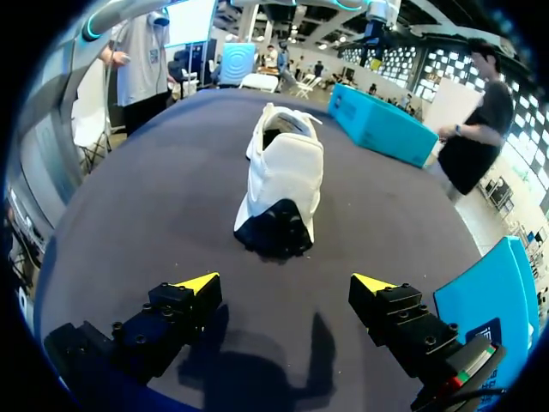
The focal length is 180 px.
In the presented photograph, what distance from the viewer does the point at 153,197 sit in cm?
20.9

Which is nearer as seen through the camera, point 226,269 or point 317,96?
point 226,269

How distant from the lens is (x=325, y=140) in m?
0.436

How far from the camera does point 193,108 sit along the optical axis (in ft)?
1.603

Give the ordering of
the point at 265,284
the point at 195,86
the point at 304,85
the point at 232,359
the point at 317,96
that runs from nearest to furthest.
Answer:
the point at 232,359 < the point at 265,284 < the point at 195,86 < the point at 304,85 < the point at 317,96

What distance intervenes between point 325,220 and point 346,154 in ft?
0.775

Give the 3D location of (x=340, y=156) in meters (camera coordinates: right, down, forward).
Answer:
(0.122, -0.124, 0.388)

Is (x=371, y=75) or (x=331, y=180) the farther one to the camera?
(x=371, y=75)

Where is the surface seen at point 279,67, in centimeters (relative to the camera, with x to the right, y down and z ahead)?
(-13.7, -262.1, 253.6)

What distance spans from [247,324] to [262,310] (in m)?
0.021

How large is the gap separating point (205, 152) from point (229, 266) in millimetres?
233

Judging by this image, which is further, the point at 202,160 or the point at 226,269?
the point at 202,160

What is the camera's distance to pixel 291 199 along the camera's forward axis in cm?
14.2

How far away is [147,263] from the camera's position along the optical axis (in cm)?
14.7

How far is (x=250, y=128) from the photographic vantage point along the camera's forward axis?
40.7 centimetres

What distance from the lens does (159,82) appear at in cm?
76.4

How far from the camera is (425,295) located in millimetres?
178

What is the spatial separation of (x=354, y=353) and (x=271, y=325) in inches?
3.49

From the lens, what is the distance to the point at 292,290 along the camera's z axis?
0.548 ft

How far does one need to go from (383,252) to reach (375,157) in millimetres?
319

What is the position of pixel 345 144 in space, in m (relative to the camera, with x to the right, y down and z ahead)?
(0.158, -0.178, 0.446)

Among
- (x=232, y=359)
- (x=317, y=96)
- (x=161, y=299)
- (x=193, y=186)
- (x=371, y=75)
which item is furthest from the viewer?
(x=371, y=75)

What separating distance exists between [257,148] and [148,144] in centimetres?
33.7
